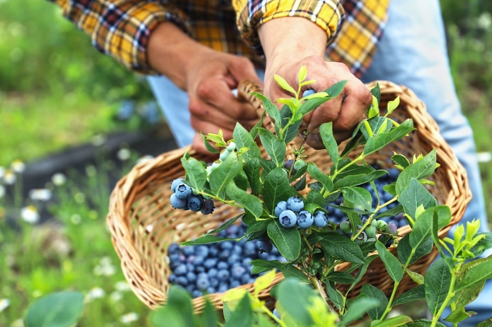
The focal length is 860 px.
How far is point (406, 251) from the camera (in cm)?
69.5
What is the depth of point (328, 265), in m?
0.722
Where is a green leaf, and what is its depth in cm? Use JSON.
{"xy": [437, 285], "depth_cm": 67.3}
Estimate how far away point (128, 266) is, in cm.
90.2
